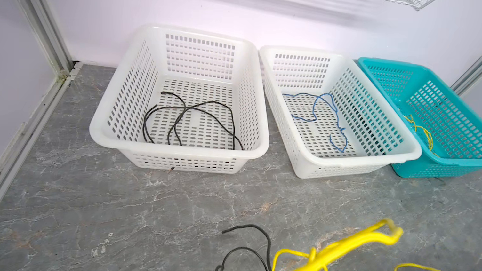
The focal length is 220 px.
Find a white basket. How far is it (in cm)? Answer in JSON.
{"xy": [204, 66], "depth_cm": 55.3}
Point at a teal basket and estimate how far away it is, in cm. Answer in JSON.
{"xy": [469, 147], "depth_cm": 54.8}
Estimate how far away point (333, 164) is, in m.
0.354
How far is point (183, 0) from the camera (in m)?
0.484
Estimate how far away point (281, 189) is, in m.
0.434
